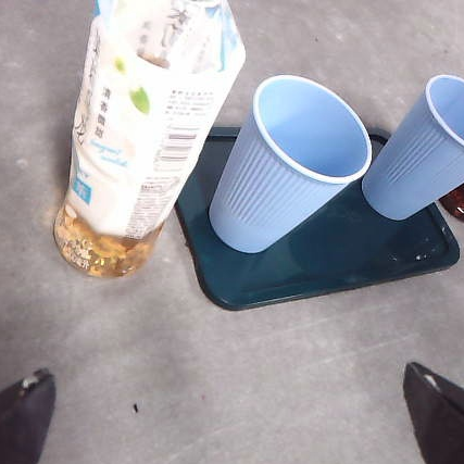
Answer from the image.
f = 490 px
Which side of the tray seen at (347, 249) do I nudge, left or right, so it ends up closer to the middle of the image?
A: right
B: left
A
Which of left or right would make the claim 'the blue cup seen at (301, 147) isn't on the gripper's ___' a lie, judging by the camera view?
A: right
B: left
A
